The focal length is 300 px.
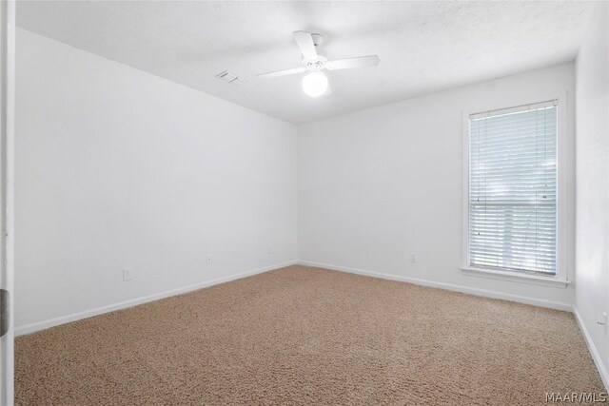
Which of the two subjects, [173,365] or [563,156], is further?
[563,156]

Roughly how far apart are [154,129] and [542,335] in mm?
4059

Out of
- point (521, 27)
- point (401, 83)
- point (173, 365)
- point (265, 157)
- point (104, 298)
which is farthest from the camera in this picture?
point (265, 157)

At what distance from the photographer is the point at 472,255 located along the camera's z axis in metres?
3.53

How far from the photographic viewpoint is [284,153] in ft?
16.3

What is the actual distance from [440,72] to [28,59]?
3.71m

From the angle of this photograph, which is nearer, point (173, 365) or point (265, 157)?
point (173, 365)

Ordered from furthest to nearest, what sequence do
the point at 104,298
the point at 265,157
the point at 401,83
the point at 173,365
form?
the point at 265,157, the point at 401,83, the point at 104,298, the point at 173,365

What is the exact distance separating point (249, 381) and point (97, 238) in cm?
205

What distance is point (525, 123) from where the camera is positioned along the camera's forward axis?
10.4 ft

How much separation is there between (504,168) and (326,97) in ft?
7.31

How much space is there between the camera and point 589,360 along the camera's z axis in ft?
6.57

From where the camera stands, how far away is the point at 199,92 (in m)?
3.70

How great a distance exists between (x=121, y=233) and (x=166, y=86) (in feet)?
5.50

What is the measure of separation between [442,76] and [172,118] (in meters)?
3.01

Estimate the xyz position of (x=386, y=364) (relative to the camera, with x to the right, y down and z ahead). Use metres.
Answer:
(0.53, 1.05, 1.95)

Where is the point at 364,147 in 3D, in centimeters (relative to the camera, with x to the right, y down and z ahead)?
(88, -81, 441)

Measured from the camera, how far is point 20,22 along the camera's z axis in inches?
89.7

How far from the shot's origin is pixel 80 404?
1576 millimetres

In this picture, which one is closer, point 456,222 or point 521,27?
point 521,27

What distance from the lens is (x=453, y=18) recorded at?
225 centimetres

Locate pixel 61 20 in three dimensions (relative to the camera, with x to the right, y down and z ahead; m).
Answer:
(-1.84, -1.38, 2.28)

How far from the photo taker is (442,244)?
3.70 m
